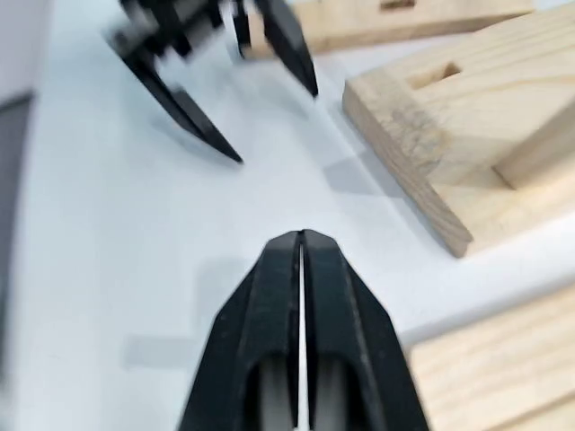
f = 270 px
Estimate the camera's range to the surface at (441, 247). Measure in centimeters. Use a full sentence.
The distance between the lens and the surface at (441, 247) is 15.1 centimeters.
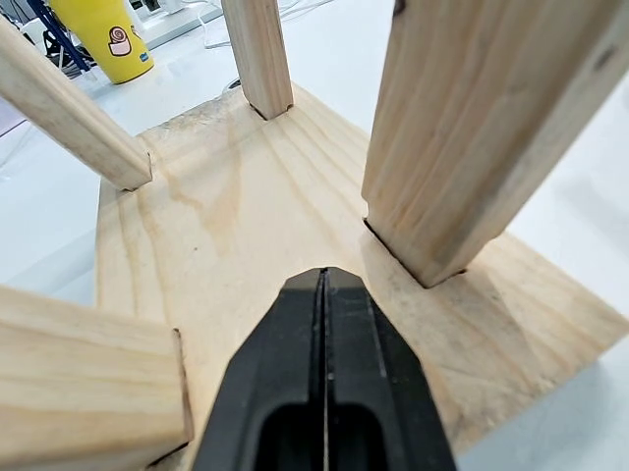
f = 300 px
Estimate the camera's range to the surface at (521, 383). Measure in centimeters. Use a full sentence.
The distance between the lens and the surface at (521, 383) is 7.8 centimeters.
